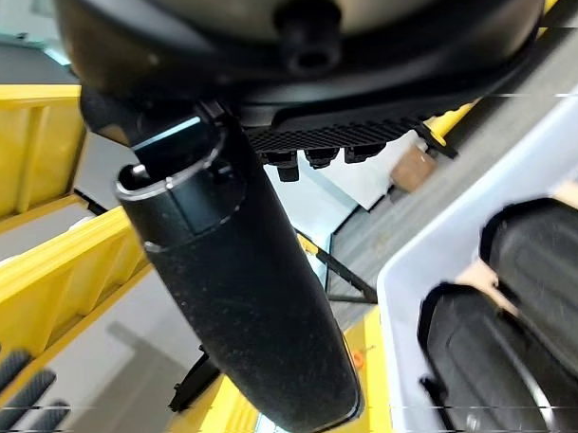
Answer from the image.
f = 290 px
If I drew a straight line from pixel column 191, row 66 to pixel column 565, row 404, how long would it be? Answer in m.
0.380
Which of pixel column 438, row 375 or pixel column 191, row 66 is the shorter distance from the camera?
pixel column 191, row 66
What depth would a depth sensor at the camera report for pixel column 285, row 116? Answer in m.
0.061
